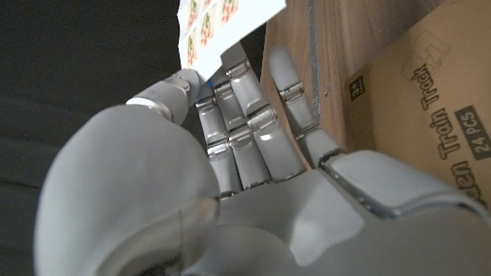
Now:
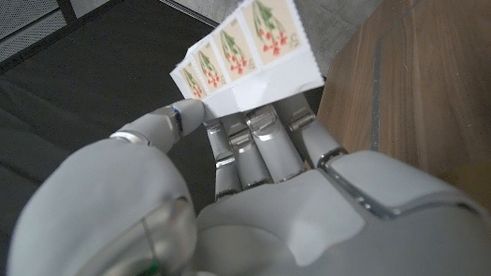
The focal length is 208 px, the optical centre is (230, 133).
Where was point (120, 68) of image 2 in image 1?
[33, 29]
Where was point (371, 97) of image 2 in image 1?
[308, 24]
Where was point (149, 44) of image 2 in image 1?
out of view
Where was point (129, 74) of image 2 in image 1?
[48, 35]
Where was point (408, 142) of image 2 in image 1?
[339, 56]
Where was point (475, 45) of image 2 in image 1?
out of view
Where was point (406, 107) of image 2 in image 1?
[336, 26]
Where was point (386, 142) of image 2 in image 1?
[323, 61]
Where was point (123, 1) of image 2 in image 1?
out of view
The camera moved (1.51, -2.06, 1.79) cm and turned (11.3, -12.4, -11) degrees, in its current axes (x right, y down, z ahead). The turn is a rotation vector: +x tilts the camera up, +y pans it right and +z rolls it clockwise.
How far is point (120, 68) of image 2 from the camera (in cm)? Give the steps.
Match in image 1: (33, 29)
Lens distortion: small, but non-square pixels can throw off triangulation
Depth by eye ≈ 65.4 cm
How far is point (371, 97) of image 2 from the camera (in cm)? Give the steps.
Match in image 1: (308, 24)
Lens distortion: small, but non-square pixels can throw off triangulation
Depth by eye ≈ 44.0 cm
